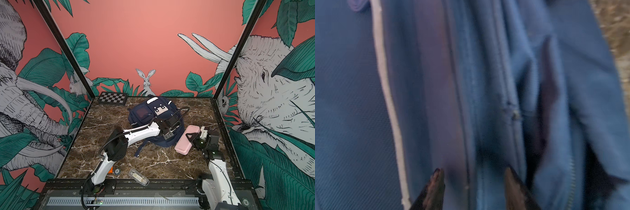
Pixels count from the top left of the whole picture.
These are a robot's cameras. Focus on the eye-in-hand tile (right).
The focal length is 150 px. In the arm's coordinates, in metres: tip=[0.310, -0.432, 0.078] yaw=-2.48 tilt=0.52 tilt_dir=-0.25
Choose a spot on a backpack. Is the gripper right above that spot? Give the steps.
Backpack: at (330, 75)
Where the gripper would land: (473, 175)
Gap right in the picture ≈ -0.129 m
Gap up in the picture ≈ 0.060 m
Picture right, in the arm's axes = (cos(yaw), sin(yaw)) = (cos(-2.48), sin(-2.48)) = (-0.789, -0.614)
Picture up, in the arm's axes = (-sin(yaw), cos(yaw)) = (0.614, -0.789)
Move = gap right · picture right + gap up · picture up = -0.129 · (-0.789, -0.614) + 0.060 · (0.614, -0.789) = (0.139, 0.032) m
New position = tip + move = (0.310, -0.432) + (0.139, 0.032) = (0.449, -0.400) m
Length of the move = √(0.139² + 0.032²) = 0.143 m
Lined up (within 0.02 m)? 0.143 ≥ 0.02, so no
